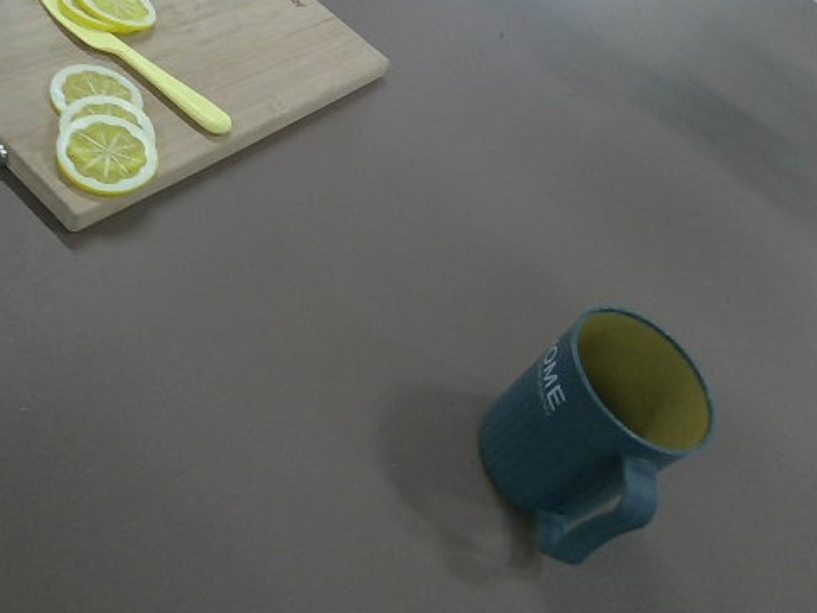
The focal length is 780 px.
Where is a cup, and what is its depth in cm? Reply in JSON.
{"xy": [584, 389], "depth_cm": 36.8}
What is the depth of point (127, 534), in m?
0.345
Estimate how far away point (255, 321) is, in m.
0.448
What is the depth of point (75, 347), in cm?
39.6
